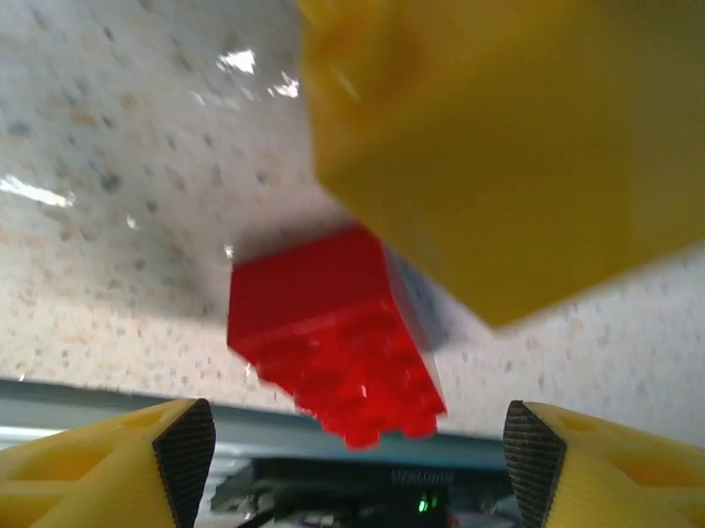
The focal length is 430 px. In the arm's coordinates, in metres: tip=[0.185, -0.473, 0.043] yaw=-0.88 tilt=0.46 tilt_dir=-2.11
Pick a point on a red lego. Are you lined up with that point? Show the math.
Red lego: at (331, 336)
Where the gripper would land: (353, 393)
Gap right in the picture ~ -0.004 m
Gap up in the picture ~ 0.025 m
Picture right, in the arm's axes = (cos(yaw), sin(yaw)) = (cos(-0.88), sin(-0.88)) = (0.637, -0.771)
Picture up, in the arm's axes = (-sin(yaw), cos(yaw)) = (0.771, 0.637)
Move = gap right * picture right + gap up * picture up = -0.004 * (0.637, -0.771) + 0.025 * (0.771, 0.637) = (0.017, 0.019) m
New position = tip + move = (0.185, -0.473) + (0.017, 0.019) = (0.202, -0.454) m
Length of the move = sqrt(0.017**2 + 0.019**2) = 0.025 m
Lined up (within 0.02 m)? 0.025 >= 0.02, so no
